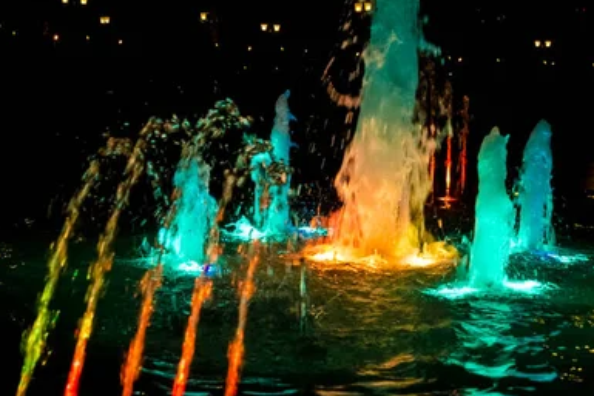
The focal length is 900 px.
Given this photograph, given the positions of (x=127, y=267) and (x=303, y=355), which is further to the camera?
(x=127, y=267)

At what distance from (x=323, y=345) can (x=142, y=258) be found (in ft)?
13.7

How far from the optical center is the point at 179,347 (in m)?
7.05

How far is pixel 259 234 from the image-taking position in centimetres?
1294

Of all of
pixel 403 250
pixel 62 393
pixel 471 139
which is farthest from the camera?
pixel 471 139

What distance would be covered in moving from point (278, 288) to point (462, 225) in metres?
5.44

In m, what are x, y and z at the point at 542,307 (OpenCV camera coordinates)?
(2.34, 1.05, 8.58)

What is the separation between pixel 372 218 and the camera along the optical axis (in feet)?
38.6

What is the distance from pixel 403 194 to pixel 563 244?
97.5 inches

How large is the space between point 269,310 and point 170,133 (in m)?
19.6

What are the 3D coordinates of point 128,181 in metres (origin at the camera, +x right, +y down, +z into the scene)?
(-3.47, -0.35, 18.62)

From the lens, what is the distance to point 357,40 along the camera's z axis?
52967 mm

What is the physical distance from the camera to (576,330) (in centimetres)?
771

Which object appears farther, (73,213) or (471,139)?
(471,139)

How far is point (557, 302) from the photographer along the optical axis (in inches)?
346

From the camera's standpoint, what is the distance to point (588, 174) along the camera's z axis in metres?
21.6

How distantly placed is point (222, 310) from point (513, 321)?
2.62 meters

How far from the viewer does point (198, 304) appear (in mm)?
8472

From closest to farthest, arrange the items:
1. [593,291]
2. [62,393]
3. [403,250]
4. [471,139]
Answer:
[62,393] < [593,291] < [403,250] < [471,139]

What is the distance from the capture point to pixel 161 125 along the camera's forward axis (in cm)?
2402

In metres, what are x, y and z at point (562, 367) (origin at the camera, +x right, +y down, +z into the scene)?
(1.96, 1.25, 6.63)

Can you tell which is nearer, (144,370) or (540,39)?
(144,370)

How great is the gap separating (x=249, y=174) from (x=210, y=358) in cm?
1190
